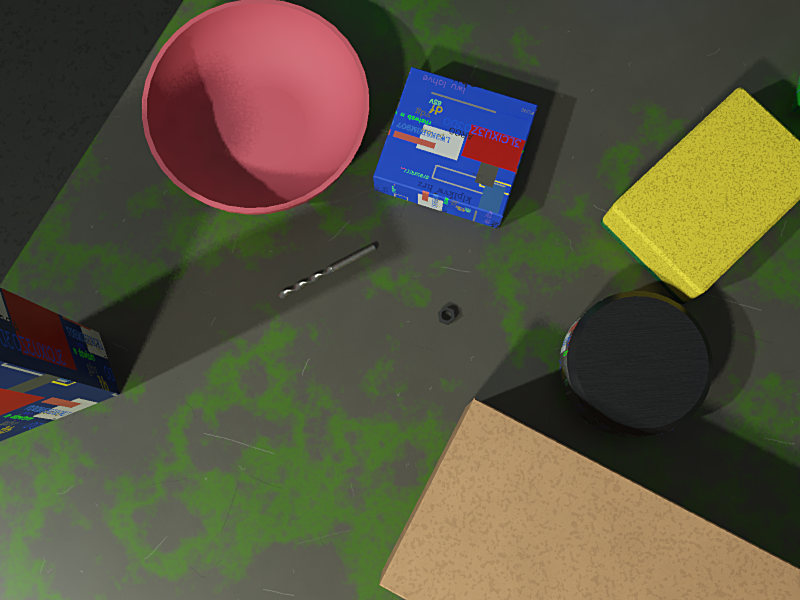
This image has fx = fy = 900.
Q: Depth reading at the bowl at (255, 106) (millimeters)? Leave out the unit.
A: 583
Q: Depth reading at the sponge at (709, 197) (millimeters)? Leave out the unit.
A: 537
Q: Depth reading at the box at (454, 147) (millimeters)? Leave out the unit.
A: 552
